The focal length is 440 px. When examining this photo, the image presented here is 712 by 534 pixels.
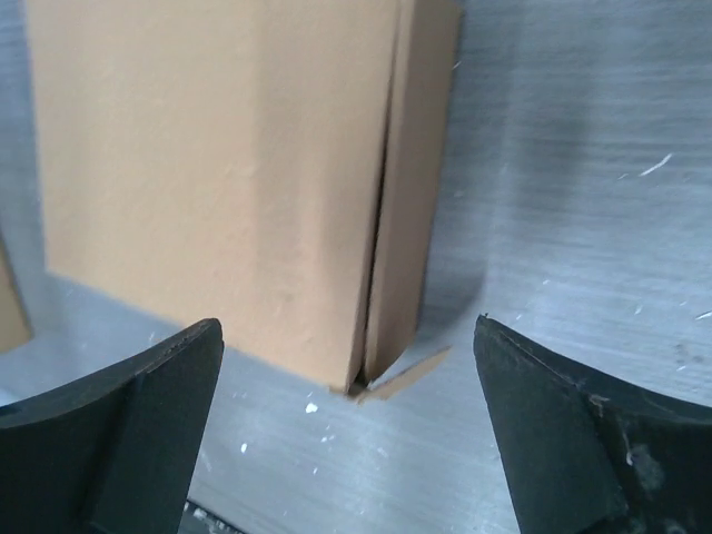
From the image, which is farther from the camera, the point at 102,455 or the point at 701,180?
the point at 701,180

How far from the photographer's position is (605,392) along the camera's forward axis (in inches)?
3.19

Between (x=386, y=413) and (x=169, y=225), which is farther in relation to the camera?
(x=386, y=413)

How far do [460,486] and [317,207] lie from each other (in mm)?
220

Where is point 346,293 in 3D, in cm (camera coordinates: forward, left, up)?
(20.1, 0.2, -1.0)

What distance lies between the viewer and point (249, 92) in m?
0.201

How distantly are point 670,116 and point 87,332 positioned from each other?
1.770ft

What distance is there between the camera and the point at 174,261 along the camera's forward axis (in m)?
0.255

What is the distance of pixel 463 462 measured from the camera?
0.288 metres

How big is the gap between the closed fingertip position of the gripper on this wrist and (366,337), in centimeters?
6.0

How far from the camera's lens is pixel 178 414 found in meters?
0.112

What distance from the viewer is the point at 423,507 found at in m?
0.317

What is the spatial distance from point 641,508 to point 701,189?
0.173 meters

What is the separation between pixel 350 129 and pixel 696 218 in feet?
0.508

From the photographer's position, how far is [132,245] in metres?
0.270

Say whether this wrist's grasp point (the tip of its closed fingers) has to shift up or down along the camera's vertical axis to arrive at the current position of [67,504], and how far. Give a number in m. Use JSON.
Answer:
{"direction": "down", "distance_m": 0.020}

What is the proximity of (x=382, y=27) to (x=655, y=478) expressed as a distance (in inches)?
6.42

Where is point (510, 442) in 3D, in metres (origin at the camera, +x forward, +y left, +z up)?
(0.116, -0.043, -0.045)

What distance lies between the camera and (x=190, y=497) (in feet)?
1.583

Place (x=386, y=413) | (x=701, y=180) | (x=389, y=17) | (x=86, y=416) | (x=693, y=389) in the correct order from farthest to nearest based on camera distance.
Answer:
(x=386, y=413) > (x=693, y=389) > (x=701, y=180) > (x=389, y=17) > (x=86, y=416)

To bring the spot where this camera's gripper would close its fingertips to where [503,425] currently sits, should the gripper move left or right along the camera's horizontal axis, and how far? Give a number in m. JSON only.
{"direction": "right", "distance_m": 0.045}

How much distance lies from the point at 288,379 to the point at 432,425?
11.8 cm

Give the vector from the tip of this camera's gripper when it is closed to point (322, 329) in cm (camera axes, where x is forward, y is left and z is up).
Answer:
(6.2, 1.1, -1.0)

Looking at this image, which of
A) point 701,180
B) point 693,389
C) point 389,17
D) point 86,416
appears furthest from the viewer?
point 693,389

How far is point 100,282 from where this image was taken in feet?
0.974

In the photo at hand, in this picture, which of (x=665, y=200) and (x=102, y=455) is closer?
(x=102, y=455)

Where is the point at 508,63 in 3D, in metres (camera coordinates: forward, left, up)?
(0.205, -0.075, 0.098)
